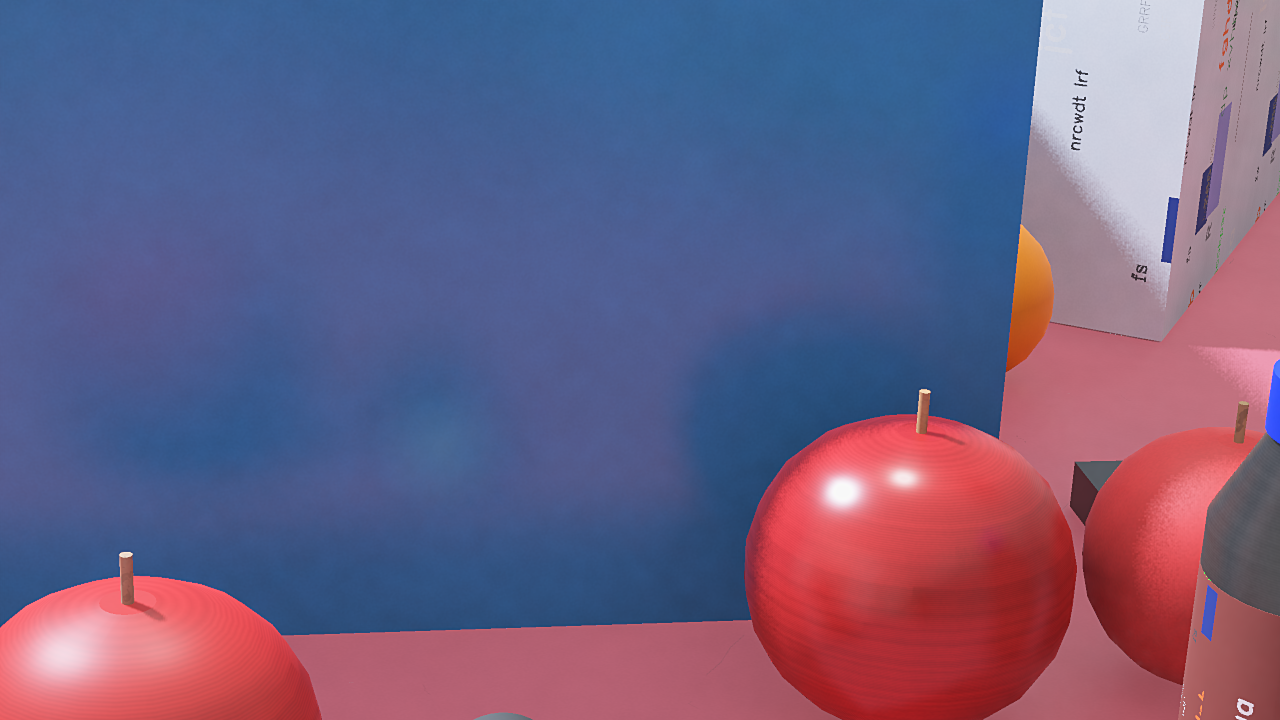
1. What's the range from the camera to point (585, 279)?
57.2 centimetres
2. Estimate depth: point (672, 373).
58.5 centimetres
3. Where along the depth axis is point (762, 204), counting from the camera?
57.2 centimetres
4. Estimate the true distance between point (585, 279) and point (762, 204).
4.7 centimetres
